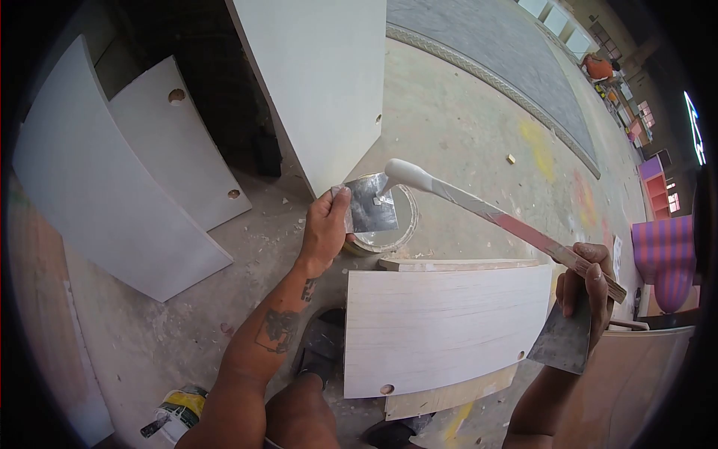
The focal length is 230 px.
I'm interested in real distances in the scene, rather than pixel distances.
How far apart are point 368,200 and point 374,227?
46 mm

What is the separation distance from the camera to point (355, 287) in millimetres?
447

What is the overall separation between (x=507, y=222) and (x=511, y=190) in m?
0.783

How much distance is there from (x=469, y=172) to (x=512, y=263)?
383mm

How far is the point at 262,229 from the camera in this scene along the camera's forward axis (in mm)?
603

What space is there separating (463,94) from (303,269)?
1002 millimetres

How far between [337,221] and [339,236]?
0.83 inches

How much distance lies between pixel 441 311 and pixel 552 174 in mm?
1038

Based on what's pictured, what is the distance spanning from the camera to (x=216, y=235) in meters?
0.557

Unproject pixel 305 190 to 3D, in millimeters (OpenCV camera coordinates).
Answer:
(-159, -87, 646)

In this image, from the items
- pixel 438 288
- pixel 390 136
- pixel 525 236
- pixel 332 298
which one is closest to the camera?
pixel 525 236

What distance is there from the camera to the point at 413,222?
1.547 ft

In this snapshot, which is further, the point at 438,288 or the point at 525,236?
the point at 438,288

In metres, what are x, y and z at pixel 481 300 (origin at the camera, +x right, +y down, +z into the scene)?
(0.300, 0.195, 0.489)

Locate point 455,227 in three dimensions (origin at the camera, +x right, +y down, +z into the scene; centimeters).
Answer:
(30.8, 2.0, 70.0)

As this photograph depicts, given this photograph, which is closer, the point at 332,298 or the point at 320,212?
the point at 320,212

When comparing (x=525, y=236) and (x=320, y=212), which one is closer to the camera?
(x=525, y=236)

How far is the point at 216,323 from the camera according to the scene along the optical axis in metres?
0.512

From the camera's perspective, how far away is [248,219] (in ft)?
1.957

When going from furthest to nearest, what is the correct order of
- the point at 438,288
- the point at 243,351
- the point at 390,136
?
the point at 390,136, the point at 438,288, the point at 243,351

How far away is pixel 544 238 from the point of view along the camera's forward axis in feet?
0.550

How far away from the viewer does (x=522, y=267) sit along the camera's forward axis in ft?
1.734

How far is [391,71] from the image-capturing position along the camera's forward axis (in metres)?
0.808
